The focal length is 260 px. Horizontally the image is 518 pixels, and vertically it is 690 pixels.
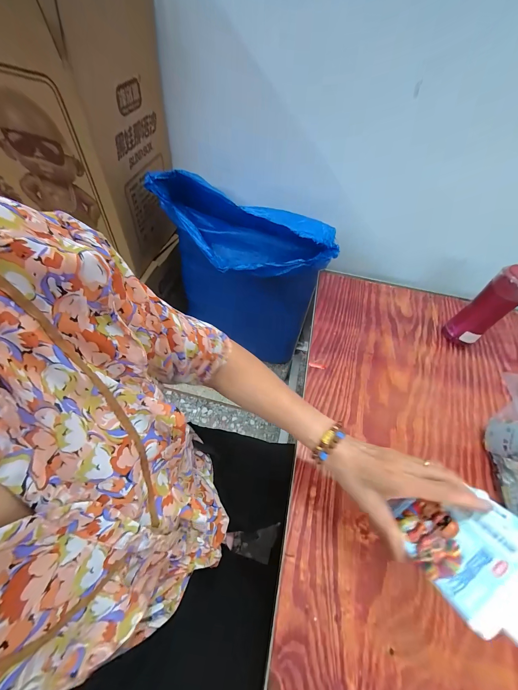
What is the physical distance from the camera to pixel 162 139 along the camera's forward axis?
0.779 m

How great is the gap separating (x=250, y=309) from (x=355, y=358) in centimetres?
59.5

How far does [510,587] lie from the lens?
23.1 cm

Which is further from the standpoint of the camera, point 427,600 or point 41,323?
point 427,600

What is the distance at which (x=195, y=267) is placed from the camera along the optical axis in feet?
3.260

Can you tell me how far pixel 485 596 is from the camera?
23.3cm

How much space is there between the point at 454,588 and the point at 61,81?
88.7cm

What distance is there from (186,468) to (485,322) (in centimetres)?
64.5

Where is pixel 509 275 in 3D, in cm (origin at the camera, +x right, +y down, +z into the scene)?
(47.4, -13.1, 50.0)

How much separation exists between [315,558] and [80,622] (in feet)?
0.931

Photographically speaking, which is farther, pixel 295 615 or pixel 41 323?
pixel 295 615

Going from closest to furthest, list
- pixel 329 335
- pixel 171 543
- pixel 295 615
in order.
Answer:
pixel 171 543
pixel 295 615
pixel 329 335

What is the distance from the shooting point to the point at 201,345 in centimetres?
33.8

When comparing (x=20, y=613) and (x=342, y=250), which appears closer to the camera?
(x=20, y=613)

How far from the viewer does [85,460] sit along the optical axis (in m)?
0.190

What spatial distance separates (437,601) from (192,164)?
1.357 meters

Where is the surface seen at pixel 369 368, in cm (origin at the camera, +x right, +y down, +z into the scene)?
(23.5, 4.9, 56.3)

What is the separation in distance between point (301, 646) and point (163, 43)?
1250 mm

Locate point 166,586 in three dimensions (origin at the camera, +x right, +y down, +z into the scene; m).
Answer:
(-0.113, 0.295, 0.323)

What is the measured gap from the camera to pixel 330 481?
1.406 feet

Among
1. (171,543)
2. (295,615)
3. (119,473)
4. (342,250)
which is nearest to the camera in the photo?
(119,473)

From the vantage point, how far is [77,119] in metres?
0.511

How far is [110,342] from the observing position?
8.22 inches
